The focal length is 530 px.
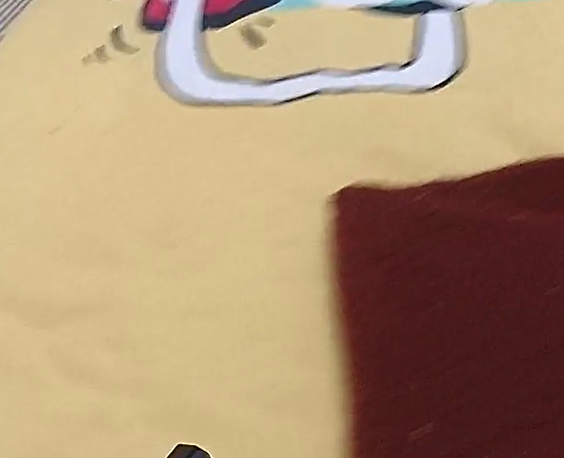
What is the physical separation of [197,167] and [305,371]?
15.6 cm

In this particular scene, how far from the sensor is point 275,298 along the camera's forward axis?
25.7 centimetres

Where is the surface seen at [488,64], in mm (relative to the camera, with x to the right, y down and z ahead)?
(138, -119, 340)

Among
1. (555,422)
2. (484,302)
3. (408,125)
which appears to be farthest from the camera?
(408,125)

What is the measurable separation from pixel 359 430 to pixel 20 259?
9.89 inches

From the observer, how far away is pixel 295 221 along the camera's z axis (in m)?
0.284

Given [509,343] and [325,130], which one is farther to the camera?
[325,130]

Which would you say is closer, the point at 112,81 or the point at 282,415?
the point at 282,415

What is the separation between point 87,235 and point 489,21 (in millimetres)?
331

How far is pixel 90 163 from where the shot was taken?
0.364 metres

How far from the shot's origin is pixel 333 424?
0.212m

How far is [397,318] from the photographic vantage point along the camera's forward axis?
0.715 ft

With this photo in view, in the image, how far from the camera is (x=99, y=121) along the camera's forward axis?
397 millimetres

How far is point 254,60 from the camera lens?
395mm

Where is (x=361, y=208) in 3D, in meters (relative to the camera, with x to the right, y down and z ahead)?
(0.036, -0.009, 0.240)

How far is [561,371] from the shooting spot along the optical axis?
18.8 centimetres

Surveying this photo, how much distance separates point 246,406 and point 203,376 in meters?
0.027

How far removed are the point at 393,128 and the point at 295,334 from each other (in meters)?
0.144

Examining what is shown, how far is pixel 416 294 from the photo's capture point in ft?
0.729

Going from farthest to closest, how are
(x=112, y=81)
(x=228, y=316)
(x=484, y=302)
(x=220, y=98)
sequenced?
1. (x=112, y=81)
2. (x=220, y=98)
3. (x=228, y=316)
4. (x=484, y=302)

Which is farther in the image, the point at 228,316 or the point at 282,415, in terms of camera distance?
the point at 228,316

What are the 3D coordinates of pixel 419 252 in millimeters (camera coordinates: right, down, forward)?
(62, 10, 232)

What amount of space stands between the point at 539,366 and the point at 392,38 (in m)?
0.276
